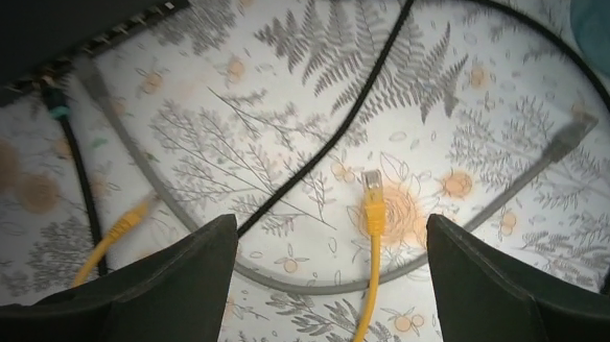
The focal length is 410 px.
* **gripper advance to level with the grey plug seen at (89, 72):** 15.6 centimeters
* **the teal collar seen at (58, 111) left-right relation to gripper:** left
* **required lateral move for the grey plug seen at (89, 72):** left
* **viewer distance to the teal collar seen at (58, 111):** 28.2 centimeters
